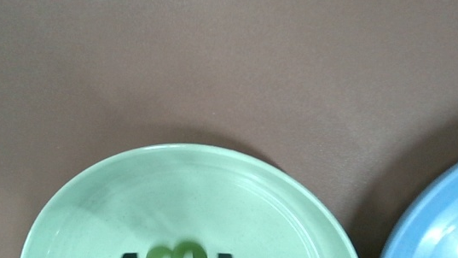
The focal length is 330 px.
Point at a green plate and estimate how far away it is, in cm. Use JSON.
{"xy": [169, 194], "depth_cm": 19.5}
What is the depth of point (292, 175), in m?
0.19
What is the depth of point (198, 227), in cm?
19.8
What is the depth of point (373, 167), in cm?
18.6
